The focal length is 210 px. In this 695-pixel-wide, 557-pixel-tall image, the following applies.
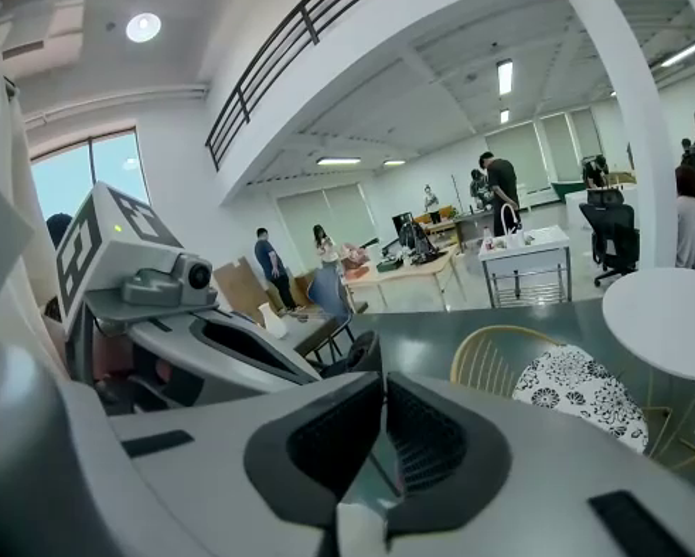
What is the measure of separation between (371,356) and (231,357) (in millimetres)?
675

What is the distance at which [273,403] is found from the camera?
0.07m

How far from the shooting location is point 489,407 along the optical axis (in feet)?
0.19

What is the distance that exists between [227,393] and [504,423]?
108mm

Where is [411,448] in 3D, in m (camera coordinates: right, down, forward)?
(0.026, 0.079, 0.082)

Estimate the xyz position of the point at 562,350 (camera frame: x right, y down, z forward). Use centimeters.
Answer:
(63.7, 23.2, 44.0)

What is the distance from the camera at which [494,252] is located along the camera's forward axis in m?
1.36

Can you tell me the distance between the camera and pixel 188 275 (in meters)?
0.14

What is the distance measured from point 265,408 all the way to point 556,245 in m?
1.78

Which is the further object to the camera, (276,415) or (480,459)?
(276,415)

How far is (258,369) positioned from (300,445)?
0.05 metres

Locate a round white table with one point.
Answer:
(681,319)

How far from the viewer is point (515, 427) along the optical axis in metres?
0.05

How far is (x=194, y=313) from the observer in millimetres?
143

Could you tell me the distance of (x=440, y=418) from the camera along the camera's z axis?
0.06m

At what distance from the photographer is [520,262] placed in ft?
4.20
